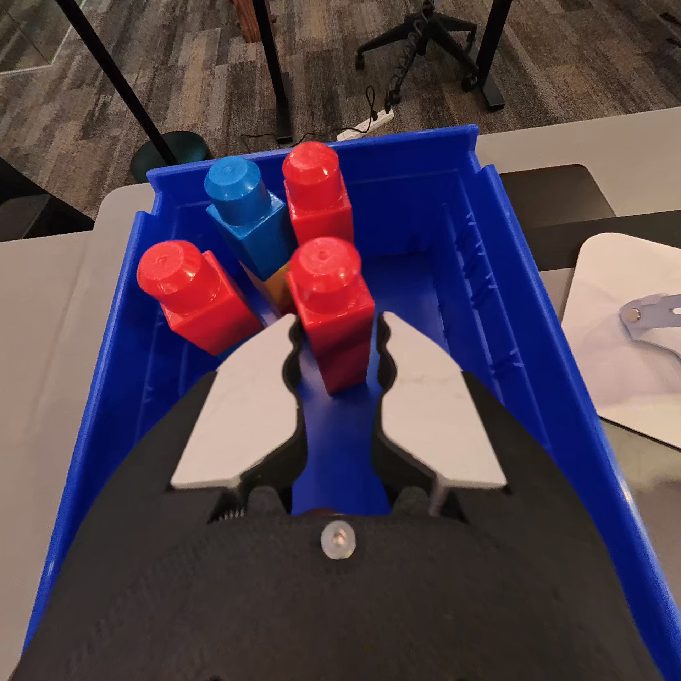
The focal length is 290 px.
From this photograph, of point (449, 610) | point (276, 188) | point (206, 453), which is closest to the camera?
point (449, 610)

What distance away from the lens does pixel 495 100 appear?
1369mm

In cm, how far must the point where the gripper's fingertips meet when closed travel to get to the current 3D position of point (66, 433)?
25.4

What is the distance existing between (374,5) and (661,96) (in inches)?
68.51

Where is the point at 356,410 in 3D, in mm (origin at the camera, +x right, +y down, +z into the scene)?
(12, 54, 217)

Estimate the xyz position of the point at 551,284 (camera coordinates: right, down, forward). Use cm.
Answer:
(18.1, -4.8, 24.4)

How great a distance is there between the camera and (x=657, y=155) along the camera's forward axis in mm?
286

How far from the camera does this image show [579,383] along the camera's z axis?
4.54 inches

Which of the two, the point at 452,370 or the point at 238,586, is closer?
the point at 238,586

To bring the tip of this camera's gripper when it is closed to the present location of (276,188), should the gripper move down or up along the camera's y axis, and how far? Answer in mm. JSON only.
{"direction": "up", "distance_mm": 98}

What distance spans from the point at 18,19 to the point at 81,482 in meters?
4.102

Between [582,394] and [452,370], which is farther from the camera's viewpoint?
[582,394]

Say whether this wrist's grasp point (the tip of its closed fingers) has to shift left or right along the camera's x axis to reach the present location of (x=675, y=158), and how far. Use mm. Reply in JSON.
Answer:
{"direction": "right", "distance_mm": 331}

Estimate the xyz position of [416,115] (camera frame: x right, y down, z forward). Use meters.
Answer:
(0.382, -1.124, 1.429)

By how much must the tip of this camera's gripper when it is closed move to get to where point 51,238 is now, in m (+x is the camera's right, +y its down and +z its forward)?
(-0.386, -0.126, 0.238)

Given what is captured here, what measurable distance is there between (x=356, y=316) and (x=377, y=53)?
2.269 m

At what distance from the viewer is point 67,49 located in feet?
6.515

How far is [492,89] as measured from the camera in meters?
1.400

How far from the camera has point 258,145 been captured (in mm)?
1440

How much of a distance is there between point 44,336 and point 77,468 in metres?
0.307

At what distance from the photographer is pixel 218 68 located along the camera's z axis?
1739mm

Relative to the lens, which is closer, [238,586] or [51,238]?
[238,586]

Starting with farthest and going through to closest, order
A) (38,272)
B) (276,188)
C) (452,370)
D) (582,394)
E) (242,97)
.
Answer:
(242,97) > (38,272) > (276,188) > (582,394) > (452,370)

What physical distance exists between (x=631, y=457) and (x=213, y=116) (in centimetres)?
209.6

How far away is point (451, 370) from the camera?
9.2 cm

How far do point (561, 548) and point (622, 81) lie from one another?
2304 mm

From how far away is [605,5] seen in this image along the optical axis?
165.2 cm
